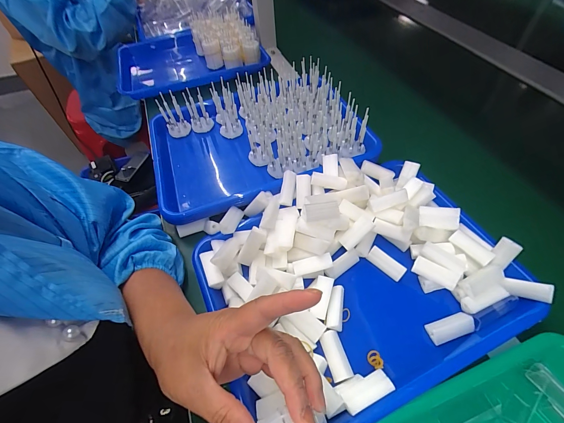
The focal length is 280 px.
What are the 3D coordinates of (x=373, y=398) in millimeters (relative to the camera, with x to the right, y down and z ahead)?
(81, 165, 250)

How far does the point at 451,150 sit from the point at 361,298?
4.017 ft

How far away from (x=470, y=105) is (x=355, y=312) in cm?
113.3

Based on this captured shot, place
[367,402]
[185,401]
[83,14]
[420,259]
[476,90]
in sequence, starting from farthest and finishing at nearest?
[476,90] > [83,14] > [420,259] > [367,402] > [185,401]

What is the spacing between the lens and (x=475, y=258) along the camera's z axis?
32.2 cm

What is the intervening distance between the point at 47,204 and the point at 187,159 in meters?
0.25

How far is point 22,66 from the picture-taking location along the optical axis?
1164 millimetres

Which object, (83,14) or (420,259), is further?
(83,14)

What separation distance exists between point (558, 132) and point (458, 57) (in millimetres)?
692

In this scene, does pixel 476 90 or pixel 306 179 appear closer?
pixel 306 179

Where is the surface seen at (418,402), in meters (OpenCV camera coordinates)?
(0.120, 0.168, 0.249)

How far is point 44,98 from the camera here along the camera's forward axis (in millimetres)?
1220

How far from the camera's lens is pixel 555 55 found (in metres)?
1.27

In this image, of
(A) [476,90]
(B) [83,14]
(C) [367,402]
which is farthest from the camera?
(A) [476,90]

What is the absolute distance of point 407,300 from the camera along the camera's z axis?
0.33 metres

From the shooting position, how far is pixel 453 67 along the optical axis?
2.981ft

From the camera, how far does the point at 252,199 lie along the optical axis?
0.38m

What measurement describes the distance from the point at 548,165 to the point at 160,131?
1.56m

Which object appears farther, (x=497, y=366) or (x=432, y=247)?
(x=432, y=247)

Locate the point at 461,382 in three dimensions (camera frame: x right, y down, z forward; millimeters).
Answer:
(164, 156, 259)

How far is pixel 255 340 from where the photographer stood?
19.6 centimetres

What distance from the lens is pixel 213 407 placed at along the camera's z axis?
0.597 ft

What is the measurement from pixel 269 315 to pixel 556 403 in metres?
0.28
